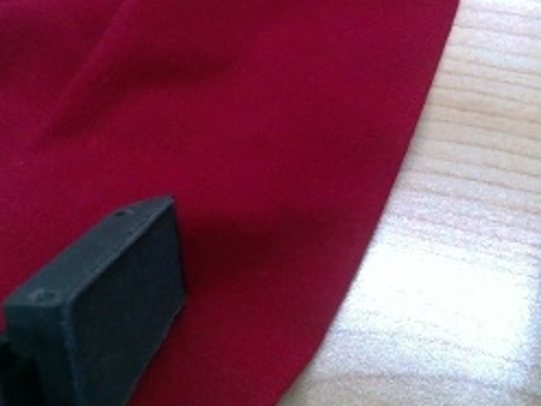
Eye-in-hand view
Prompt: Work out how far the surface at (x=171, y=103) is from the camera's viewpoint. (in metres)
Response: The surface at (x=171, y=103) sits about 0.129 metres away.

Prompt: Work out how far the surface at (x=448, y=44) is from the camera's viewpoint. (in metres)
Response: The surface at (x=448, y=44) sits about 0.132 metres away.

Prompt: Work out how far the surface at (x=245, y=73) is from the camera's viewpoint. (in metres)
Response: The surface at (x=245, y=73) sits about 0.132 metres away.

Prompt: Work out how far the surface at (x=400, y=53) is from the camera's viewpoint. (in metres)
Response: The surface at (x=400, y=53) sits about 0.129 metres away.

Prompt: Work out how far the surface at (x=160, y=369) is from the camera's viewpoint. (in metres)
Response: The surface at (x=160, y=369) sits about 0.089 metres away.

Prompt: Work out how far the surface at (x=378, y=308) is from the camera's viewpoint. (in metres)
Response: The surface at (x=378, y=308) sits about 0.102 metres away.

